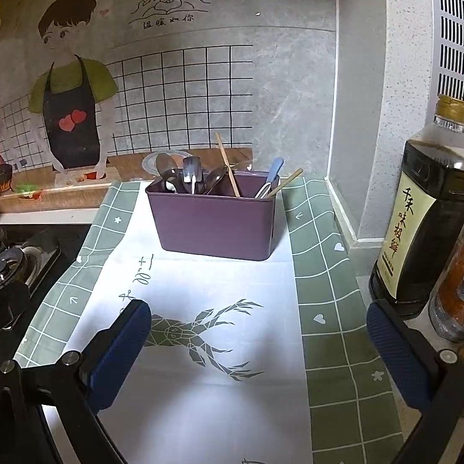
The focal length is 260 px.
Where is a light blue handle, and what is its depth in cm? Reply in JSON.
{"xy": [277, 162], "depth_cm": 38.3}
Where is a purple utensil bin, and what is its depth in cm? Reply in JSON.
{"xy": [218, 223], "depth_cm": 35.9}
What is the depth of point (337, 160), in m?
0.43
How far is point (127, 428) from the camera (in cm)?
17.5
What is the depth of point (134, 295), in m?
0.33
